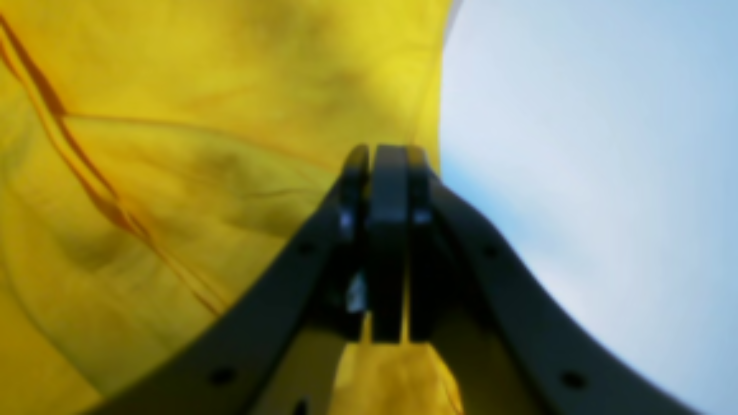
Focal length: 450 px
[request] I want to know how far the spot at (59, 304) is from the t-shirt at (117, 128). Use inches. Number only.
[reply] 2.9
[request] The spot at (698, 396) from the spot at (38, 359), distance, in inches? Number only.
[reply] 10.9
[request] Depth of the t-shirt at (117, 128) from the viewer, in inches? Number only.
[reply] 7.4
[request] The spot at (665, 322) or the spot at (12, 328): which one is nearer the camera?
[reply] spot at (665, 322)
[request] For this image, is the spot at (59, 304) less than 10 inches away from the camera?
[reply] Yes.
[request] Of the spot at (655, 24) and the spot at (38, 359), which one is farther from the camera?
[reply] spot at (38, 359)
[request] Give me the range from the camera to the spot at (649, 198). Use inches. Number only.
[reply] 6.6
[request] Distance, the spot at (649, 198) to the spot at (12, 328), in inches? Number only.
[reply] 10.7
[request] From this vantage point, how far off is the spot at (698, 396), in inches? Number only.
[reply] 6.6
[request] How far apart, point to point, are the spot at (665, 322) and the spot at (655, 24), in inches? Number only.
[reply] 4.5
